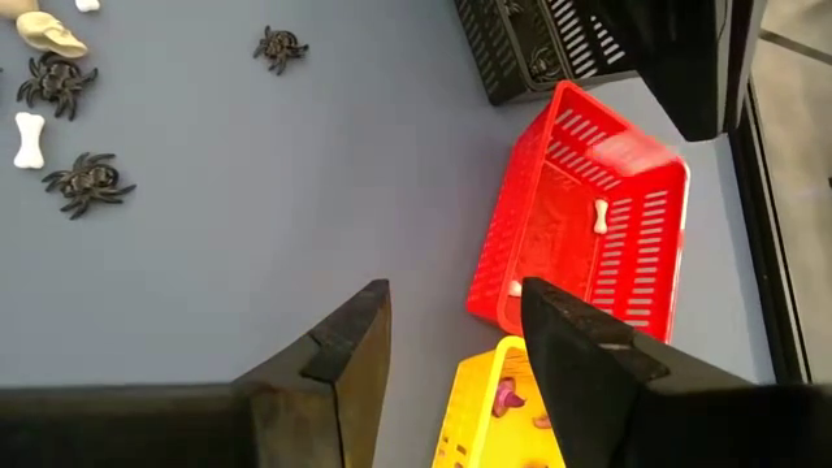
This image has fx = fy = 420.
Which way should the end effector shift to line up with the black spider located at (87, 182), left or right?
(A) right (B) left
(B) left
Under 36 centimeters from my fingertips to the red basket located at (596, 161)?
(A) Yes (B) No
(A) Yes
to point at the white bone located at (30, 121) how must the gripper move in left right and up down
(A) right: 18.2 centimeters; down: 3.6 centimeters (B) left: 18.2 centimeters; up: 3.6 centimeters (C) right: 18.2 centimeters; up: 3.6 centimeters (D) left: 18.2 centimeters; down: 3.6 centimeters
(B) left: 18.2 centimeters; up: 3.6 centimeters
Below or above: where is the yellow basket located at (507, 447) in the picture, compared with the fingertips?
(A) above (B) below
(B) below
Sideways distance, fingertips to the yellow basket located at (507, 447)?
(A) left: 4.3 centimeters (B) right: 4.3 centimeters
(B) right: 4.3 centimeters
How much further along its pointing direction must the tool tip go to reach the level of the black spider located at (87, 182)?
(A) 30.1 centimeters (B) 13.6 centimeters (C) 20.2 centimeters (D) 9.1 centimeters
(D) 9.1 centimeters
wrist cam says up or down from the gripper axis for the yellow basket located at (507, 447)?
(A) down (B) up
(A) down
